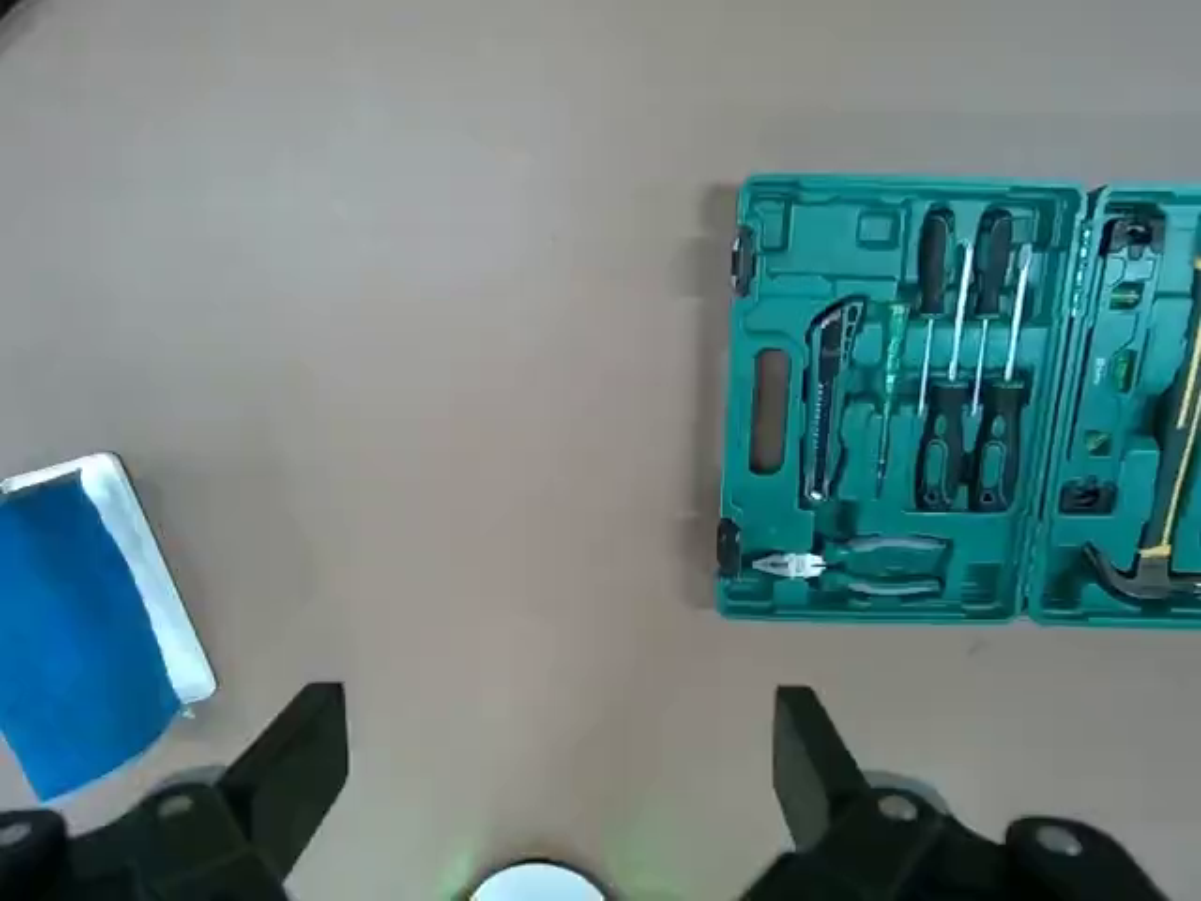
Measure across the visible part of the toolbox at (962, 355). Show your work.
Real size: about 35.3 cm
Opposite edges: (958, 623), (966, 182)
Size in pixels = sqrt((966 - 958)^2 + (623 - 182)^2) = 441 px
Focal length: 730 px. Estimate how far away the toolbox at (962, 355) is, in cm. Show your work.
Depth = focal length * real size / size in pixels = 730 * 35.3 / 441 = 58.4 cm
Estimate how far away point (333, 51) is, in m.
0.543
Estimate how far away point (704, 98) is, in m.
0.546
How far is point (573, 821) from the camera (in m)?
0.697
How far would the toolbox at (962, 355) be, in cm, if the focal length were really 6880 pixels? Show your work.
Depth = focal length * real size / size in pixels = 6880 * 35.3 / 441 = 550.7 cm
